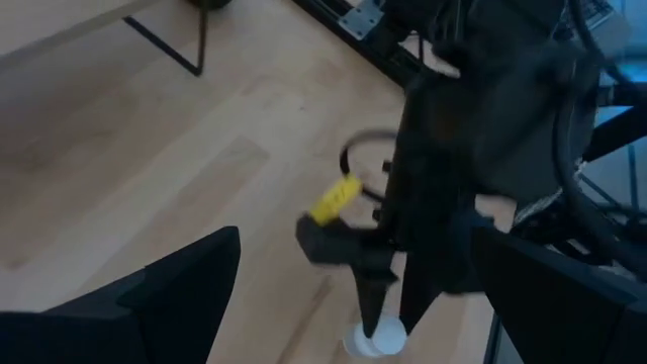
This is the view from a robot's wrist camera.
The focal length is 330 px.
Depth of point [202, 135] from the viewer, in centimetres? A rough figure will do. Don't use digits. Thirty-nine centimetres
What distance separates point [287, 255] from the camera, in centimetres? A rough figure will do. Don't use digits. Thirty-seven centimetres
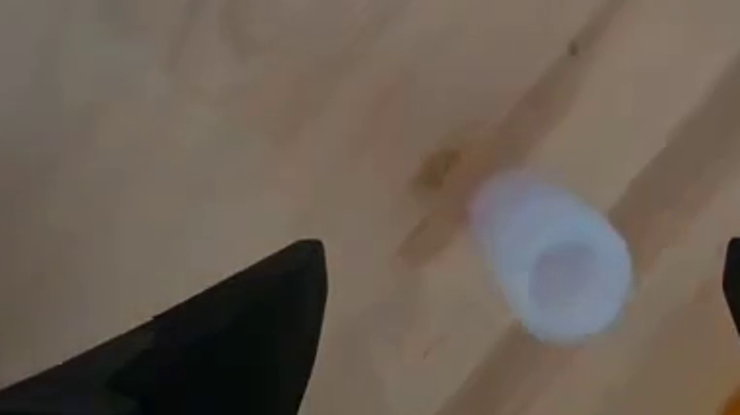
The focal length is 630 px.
Depth of point [364, 6] from the viewer, in centimetres? A rough figure will do. Don't use digits. Eighteen centimetres
What distance separates point [445, 61] from the camera, in centimetres? A rough figure will do. Don't use digits. Eighteen centimetres
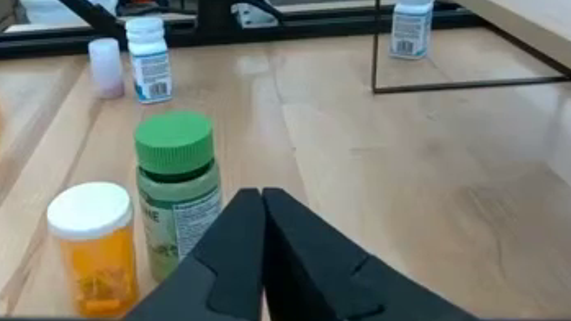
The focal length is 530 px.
Depth of point [300, 264] from the viewer, in centimetres? A rough figure will do. Don't use digits. Eight centimetres
What distance separates point [403, 167] from the camera, in centimetres? A rough figure will do. Don't use digits. Forty-four centimetres
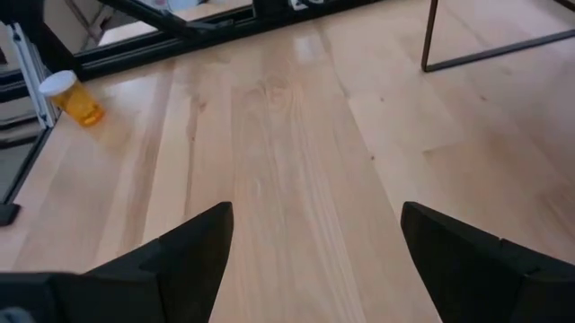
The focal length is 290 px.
Depth of point [89, 221] from the viewer, in centimetres? A rough figure will do. Don't use digits. Thirty-one centimetres
What distance separates point [265, 99] from the camera, in centimetres? A rough figure will do. Don't use digits. Thirty-seven centimetres
